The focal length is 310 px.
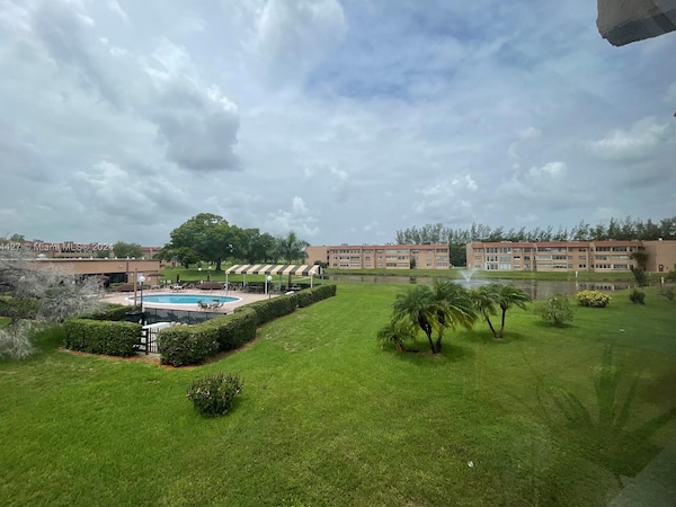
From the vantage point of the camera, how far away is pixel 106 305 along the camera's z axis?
27.0 ft

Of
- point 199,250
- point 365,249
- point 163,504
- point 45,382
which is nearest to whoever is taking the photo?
point 163,504

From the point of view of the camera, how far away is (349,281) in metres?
25.4

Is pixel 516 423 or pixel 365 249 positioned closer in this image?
pixel 516 423

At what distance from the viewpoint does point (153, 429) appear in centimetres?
344

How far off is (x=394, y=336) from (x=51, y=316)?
278 inches

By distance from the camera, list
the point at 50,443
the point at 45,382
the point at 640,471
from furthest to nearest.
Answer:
the point at 45,382 > the point at 50,443 > the point at 640,471

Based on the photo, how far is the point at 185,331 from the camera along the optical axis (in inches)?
219

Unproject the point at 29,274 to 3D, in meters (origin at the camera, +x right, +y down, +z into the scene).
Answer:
(-6.09, 0.41, 5.97)

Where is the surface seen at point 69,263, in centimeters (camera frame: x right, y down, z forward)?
(-1329, 47, 1497)

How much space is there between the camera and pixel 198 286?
1916cm

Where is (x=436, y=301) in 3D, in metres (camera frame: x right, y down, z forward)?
(1.59, 0.77, 5.08)

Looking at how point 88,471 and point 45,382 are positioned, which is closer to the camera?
point 88,471

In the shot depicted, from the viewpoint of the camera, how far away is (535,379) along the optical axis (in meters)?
2.28

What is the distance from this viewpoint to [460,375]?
3945 millimetres

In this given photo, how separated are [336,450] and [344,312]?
7669mm

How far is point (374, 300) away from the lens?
518 inches

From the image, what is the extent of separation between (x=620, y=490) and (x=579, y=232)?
4.93ft

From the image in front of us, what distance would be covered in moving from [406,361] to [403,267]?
3680 centimetres

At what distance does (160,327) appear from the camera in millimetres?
7682

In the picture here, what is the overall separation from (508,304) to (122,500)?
17.6 ft

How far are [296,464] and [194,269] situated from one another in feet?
129

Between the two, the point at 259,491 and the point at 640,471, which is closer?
the point at 640,471
